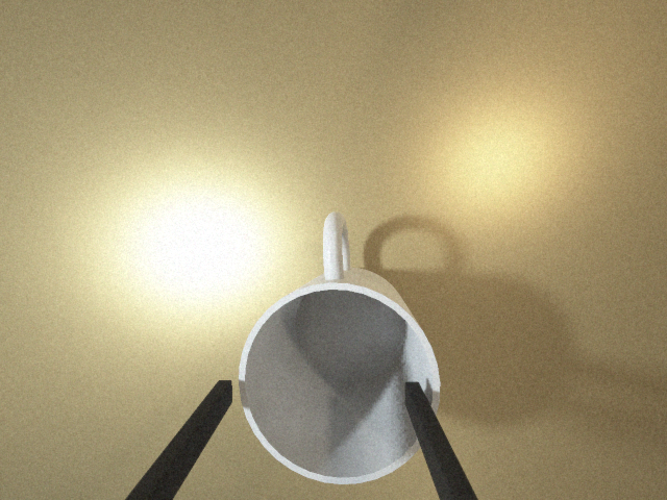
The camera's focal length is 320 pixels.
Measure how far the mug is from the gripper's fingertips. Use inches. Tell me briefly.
About 4.1 inches.

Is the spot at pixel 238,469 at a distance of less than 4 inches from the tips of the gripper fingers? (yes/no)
no

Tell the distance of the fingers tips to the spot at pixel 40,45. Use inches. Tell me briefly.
roughly 14.4 inches

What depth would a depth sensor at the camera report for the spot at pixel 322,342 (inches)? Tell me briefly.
Depth: 9.5 inches.

